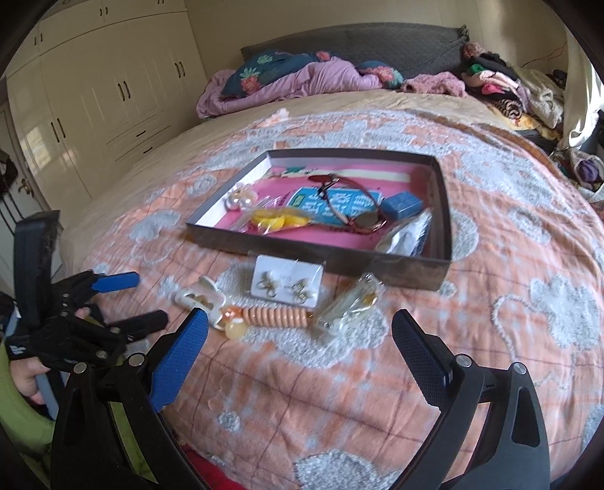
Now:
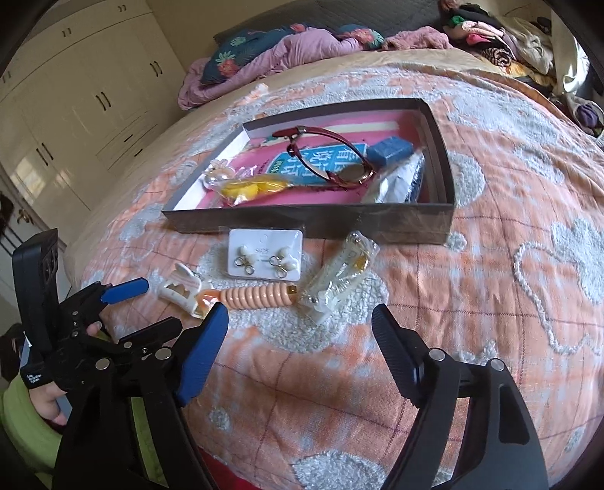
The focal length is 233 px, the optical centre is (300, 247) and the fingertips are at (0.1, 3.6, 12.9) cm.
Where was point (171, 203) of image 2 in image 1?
[195, 216]
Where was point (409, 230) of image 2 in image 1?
[411, 277]
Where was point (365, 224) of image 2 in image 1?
[376, 268]
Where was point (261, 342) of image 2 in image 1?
[277, 356]
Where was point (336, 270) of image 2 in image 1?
[349, 303]
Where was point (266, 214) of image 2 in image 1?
[291, 247]
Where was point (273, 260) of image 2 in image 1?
[295, 288]
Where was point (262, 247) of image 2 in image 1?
[286, 275]
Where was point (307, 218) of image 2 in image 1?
[327, 256]
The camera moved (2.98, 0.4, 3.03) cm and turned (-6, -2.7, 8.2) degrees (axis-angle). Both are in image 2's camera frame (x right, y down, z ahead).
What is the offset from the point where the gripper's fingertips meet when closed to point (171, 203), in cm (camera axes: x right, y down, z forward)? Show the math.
Match in image 1: (195, 216)
Lens distortion: too large to triangulate
Estimated depth: about 26.0 cm
Right of the camera: about -16.3 cm
Down from the camera: about -5.7 cm
Offset = (right, down, depth) - fingertips = (-16.3, -5.7, 26.0) - (0.1, 3.6, 12.9) = (-16.4, -9.3, 13.1) cm
Between the fingers? no
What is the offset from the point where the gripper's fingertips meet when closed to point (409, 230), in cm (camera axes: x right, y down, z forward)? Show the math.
Match in image 1: (411, 277)
Lens distortion: too large to triangulate
Estimated depth: about 15.0 cm
Right of the camera: about 7.6 cm
Down from the camera: about -1.2 cm
Offset = (right, down, depth) - fingertips = (7.6, -1.2, 15.0) - (0.1, 3.6, 12.9) = (7.5, -4.8, 2.1) cm
Between the fingers? no
